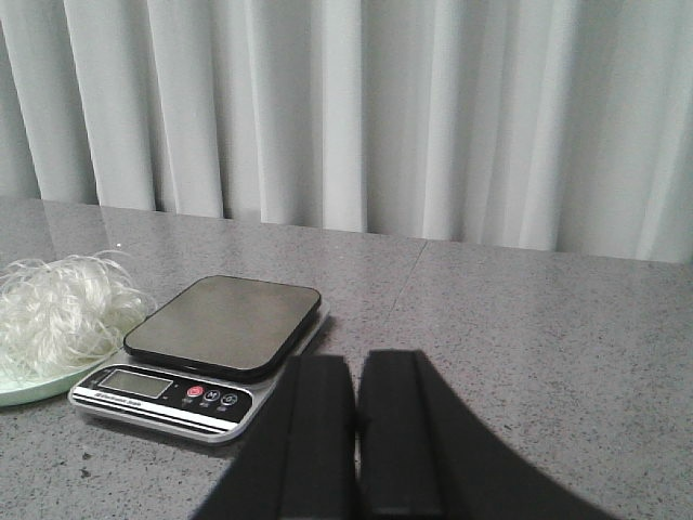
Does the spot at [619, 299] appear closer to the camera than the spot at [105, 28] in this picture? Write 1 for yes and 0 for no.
1

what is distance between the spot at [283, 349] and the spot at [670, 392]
Taking depth into account, the spot at [283, 349] and the spot at [670, 392] are 31.7 cm apart.

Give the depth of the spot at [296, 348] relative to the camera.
The depth of the spot at [296, 348] is 45.8 cm.

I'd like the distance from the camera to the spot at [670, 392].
The distance from the camera to the spot at [670, 392] is 43.6 cm.

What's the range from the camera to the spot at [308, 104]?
The distance between the lens and the spot at [308, 104] is 77.0 cm.

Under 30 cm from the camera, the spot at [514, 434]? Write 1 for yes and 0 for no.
0

